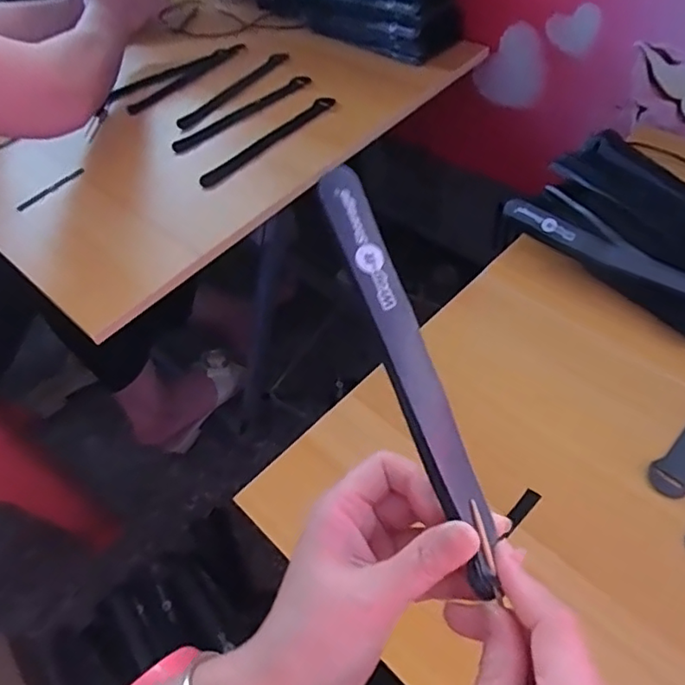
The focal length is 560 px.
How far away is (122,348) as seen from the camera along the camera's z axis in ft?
3.240

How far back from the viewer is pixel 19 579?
37.67 inches

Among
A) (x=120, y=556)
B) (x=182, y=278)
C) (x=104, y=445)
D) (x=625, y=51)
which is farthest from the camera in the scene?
(x=104, y=445)

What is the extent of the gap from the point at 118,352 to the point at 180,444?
19.4cm

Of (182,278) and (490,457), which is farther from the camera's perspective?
(182,278)

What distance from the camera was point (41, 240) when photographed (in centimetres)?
67.4

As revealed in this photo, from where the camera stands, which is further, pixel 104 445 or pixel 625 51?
pixel 104 445

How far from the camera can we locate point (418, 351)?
10.18 inches

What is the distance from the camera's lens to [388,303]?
255 mm

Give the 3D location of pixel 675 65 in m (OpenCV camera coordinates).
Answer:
(0.381, -0.317, 0.645)

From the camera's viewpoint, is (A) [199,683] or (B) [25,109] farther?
(B) [25,109]

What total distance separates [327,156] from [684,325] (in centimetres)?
38.8

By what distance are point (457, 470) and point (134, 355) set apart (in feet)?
2.851

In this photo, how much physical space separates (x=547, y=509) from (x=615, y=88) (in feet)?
1.896

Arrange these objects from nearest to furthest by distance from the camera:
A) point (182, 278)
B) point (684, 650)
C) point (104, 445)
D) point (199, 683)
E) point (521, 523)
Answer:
point (199, 683)
point (684, 650)
point (521, 523)
point (182, 278)
point (104, 445)

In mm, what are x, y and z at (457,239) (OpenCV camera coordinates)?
(235, -210, 1148)

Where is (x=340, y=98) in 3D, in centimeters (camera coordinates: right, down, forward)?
(-0.3, -31.3, 72.5)

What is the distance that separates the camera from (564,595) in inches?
13.89

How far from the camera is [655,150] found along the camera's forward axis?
2.118ft

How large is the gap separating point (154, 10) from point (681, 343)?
1.012 meters

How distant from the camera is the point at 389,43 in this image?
803 millimetres

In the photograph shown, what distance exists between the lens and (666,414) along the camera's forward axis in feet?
1.391

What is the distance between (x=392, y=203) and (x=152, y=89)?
51.9 cm
